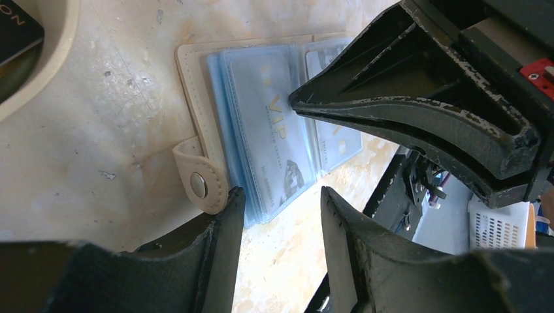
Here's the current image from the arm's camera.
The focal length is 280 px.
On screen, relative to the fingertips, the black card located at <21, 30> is higher.
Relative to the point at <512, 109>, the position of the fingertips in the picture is lower.
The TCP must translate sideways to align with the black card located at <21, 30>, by 6.8 centimetres to the left.
